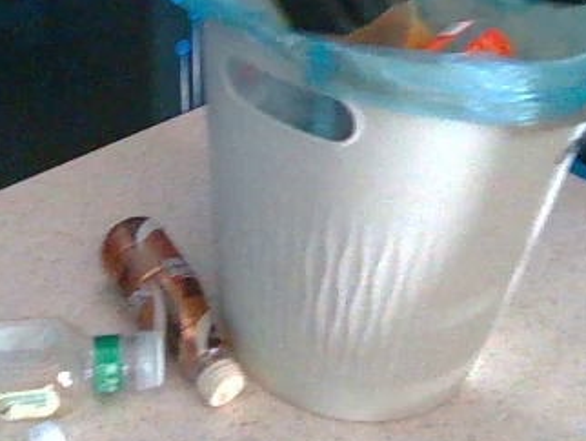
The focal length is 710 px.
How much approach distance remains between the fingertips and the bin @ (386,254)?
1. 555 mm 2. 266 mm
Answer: 2
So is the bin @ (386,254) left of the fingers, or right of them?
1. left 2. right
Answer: 2
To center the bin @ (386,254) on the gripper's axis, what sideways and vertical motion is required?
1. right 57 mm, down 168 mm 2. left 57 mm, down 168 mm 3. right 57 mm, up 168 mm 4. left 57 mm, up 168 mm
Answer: 1
